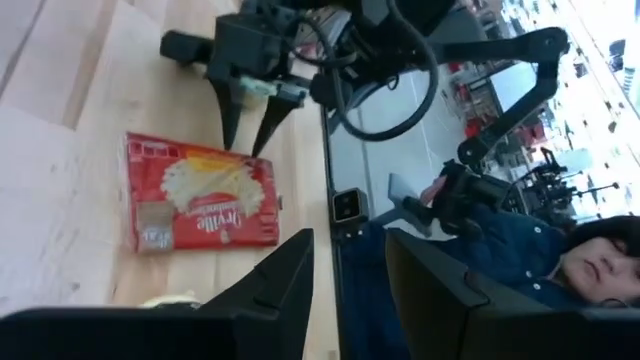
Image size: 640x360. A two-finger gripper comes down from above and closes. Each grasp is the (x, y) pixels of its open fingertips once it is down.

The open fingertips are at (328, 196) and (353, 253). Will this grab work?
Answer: No

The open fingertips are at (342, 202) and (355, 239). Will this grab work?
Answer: No

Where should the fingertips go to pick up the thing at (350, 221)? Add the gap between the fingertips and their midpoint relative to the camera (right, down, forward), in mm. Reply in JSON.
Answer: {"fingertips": [[335, 190], [360, 243]], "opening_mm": 87, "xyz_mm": [37, 49, 467]}

